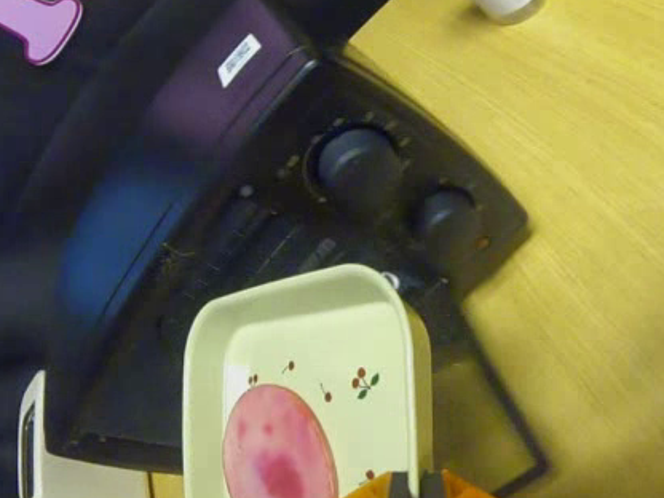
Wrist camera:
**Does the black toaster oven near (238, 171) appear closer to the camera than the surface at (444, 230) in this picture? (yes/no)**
Yes.

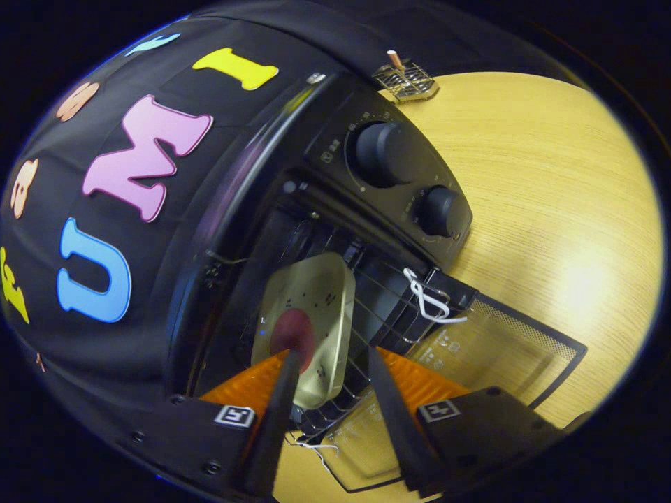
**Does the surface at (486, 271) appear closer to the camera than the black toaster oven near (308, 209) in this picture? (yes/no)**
No.

